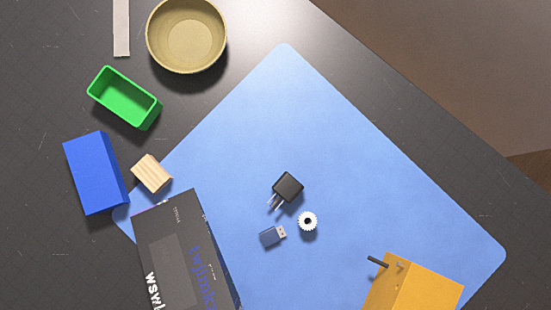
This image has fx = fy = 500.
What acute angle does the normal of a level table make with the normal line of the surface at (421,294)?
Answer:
0°.
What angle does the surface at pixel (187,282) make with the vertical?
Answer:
65°.
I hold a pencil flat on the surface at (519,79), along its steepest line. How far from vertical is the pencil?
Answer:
0°.
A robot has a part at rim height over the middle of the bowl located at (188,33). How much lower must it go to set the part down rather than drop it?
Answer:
3.0 cm.
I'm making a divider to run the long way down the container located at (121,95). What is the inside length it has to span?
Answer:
7.4 cm.
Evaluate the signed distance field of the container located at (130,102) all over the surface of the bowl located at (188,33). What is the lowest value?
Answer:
3.6 cm.
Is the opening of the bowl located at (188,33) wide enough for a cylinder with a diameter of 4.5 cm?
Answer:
Yes.
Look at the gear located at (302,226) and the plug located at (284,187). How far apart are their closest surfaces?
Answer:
1.8 cm.
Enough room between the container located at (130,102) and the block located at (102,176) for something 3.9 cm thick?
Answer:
No.
